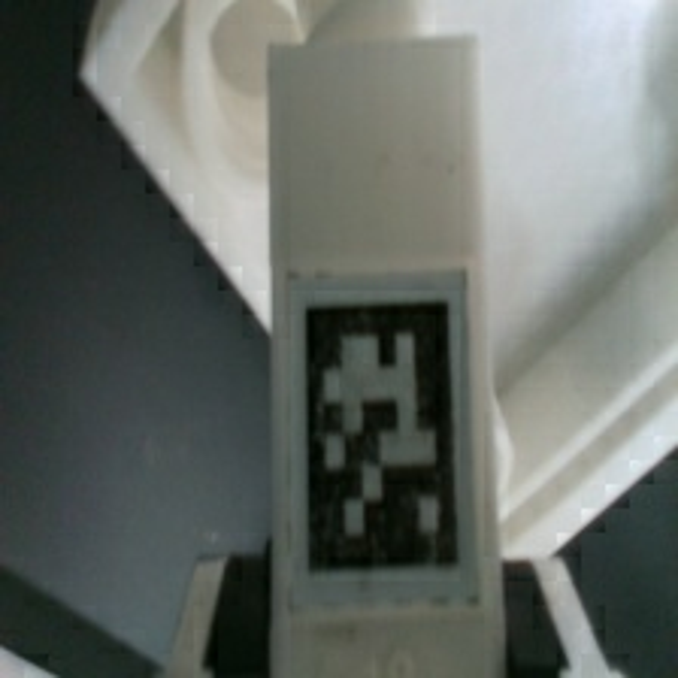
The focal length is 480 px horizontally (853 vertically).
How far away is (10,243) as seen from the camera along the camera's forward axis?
0.144 meters

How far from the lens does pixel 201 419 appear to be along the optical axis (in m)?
0.186

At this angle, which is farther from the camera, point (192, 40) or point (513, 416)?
point (513, 416)

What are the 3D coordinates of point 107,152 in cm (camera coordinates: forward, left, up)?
(13.8, 6.8, 2.9)

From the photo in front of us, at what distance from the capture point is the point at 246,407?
0.187 meters

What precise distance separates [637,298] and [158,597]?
223 millimetres

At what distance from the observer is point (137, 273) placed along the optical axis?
0.511ft

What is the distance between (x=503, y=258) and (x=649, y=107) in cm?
5.5

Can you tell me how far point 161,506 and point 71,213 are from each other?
0.277ft

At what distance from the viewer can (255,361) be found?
17.9 centimetres

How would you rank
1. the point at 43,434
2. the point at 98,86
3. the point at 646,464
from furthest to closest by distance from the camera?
the point at 646,464
the point at 43,434
the point at 98,86

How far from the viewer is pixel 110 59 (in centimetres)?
12.4

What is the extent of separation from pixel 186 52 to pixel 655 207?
171 mm

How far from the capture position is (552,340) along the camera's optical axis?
20.3cm

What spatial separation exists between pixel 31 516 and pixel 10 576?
2.7 cm

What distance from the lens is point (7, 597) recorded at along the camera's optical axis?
0.680 feet

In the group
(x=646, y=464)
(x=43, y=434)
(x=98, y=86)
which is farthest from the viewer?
(x=646, y=464)

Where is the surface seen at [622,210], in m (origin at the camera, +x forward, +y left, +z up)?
(0.181, -0.105, 0.026)

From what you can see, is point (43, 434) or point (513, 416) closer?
point (43, 434)

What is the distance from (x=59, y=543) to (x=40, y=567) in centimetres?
1.3

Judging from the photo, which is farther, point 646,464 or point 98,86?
point 646,464

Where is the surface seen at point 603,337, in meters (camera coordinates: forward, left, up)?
(0.200, -0.108, -0.001)

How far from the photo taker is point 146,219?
149 millimetres
